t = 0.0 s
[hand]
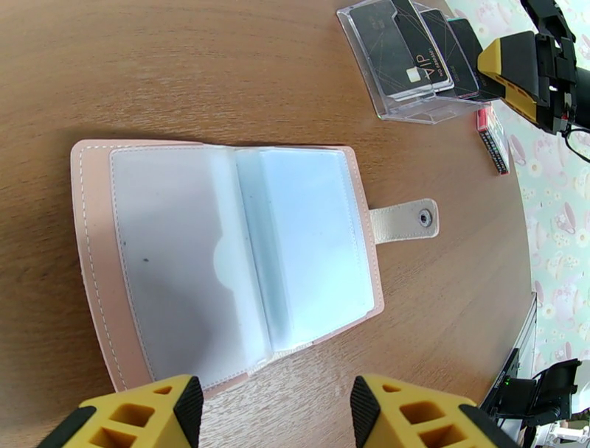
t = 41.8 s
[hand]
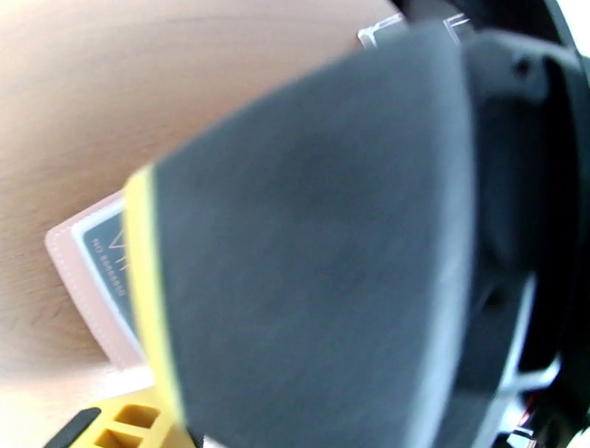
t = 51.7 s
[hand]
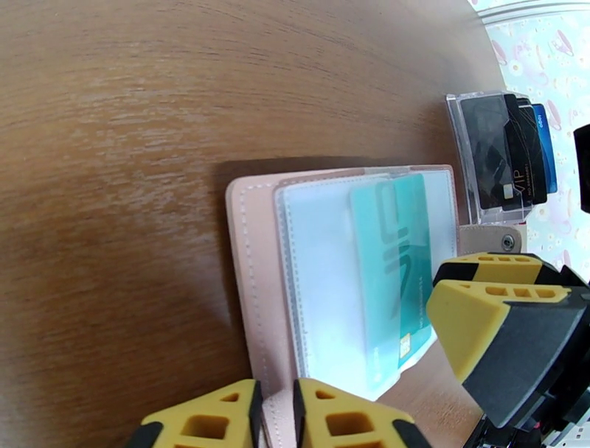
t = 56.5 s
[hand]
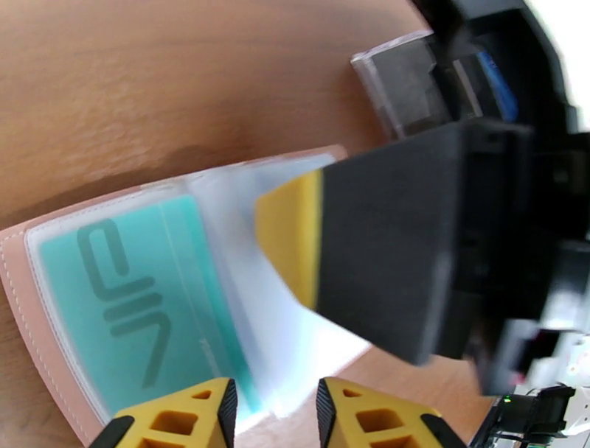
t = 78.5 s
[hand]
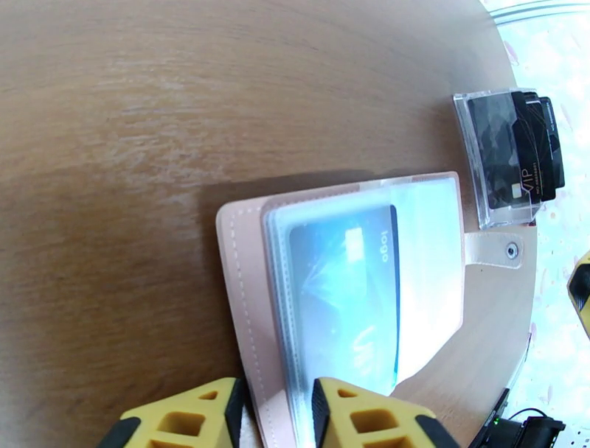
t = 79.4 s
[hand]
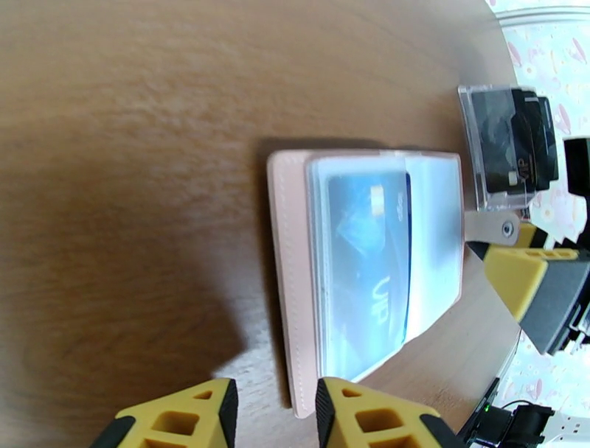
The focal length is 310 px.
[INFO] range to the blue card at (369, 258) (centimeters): 11.6
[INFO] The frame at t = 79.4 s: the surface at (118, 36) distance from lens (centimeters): 6.6
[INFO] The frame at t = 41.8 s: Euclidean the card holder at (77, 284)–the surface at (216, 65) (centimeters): 12.1
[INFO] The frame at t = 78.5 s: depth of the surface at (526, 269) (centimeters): 34.3
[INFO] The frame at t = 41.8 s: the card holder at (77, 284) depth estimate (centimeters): 10.8
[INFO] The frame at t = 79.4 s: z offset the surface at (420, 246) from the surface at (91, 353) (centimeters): 7.0
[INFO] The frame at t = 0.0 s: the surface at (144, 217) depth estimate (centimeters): 11.1
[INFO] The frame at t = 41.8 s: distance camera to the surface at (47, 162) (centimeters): 10.3
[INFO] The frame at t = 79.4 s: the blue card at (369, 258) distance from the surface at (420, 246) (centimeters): 4.1
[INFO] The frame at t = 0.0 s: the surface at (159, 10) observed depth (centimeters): 12.6
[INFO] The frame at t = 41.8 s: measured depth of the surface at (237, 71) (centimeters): 14.1
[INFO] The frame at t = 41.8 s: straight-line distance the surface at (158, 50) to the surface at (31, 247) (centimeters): 11.0
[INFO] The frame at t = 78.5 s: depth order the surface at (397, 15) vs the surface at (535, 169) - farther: surface at (535, 169)
